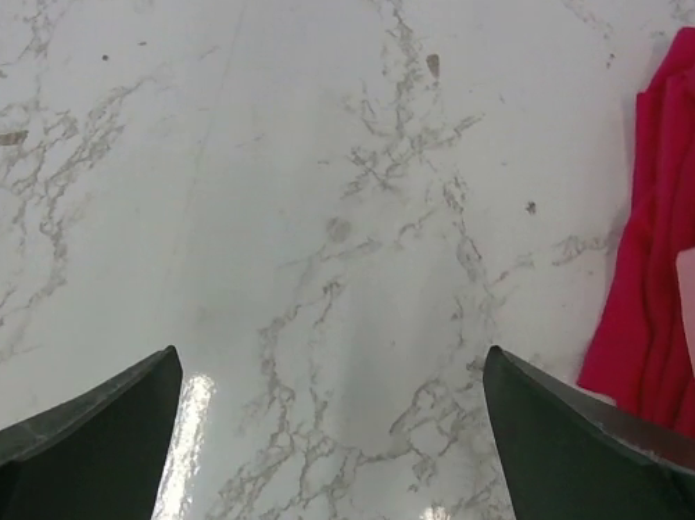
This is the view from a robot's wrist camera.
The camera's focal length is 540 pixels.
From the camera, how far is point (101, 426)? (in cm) Around 9.9cm.
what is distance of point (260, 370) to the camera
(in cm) It's 25.7cm away.
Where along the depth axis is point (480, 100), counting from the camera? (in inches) It's 11.5in away.
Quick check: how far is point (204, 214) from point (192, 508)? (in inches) Around 5.6in.
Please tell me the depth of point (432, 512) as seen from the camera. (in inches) About 9.3in.
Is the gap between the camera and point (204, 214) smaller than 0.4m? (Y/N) Y.
